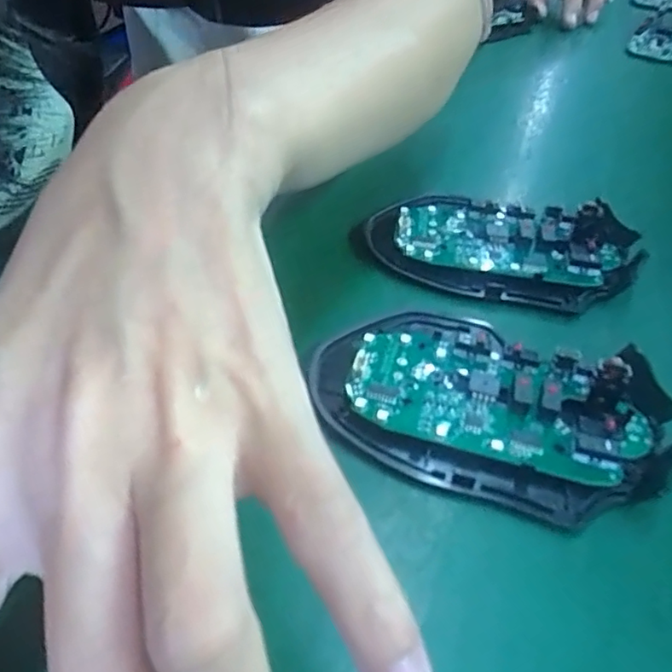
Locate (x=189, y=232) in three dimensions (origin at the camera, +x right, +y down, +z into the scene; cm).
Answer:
(-3.1, -2.2, 11.9)

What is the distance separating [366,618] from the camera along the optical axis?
3.70 inches

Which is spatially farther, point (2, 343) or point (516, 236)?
point (516, 236)

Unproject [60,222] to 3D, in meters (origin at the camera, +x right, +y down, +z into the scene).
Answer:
(-0.056, -0.023, 0.116)

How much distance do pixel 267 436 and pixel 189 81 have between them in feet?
0.288

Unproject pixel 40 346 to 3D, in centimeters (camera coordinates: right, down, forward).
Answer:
(-5.4, 0.2, 10.4)

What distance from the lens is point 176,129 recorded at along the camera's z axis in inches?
5.02

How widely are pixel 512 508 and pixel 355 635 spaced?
89mm

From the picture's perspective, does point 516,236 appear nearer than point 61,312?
No

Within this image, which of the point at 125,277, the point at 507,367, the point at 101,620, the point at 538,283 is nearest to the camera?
the point at 101,620

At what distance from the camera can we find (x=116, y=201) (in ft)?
0.385

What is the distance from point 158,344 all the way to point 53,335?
0.019 meters

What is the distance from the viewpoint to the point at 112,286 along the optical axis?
0.356 ft

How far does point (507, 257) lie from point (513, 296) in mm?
19

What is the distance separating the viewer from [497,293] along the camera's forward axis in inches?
9.30

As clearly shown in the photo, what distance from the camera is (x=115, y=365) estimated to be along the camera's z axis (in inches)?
3.99

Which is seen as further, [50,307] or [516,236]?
[516,236]

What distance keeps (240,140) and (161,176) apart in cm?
2.2

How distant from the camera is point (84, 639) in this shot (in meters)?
0.088

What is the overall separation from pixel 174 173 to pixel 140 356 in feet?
0.140

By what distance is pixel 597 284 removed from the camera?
23.9 centimetres

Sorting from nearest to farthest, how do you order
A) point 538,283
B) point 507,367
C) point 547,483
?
1. point 547,483
2. point 507,367
3. point 538,283

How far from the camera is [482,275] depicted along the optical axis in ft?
0.786
